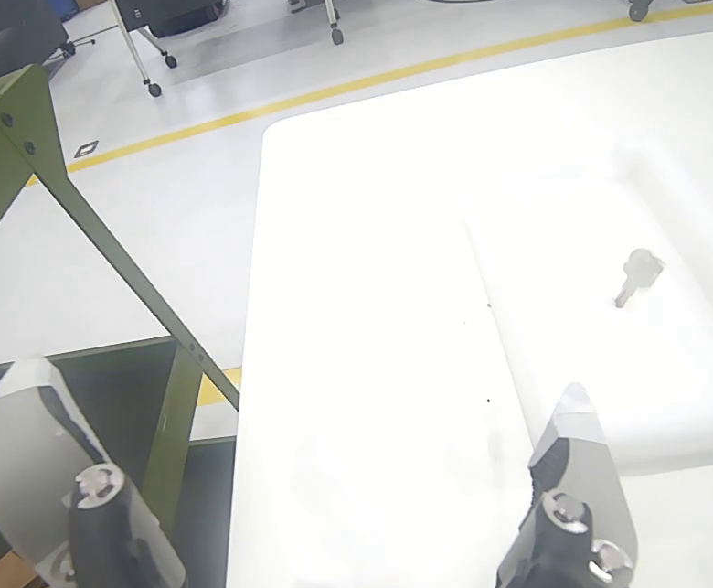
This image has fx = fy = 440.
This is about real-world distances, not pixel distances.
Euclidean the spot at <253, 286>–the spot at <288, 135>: 249 mm
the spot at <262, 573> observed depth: 249 mm
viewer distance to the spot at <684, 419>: 240 mm
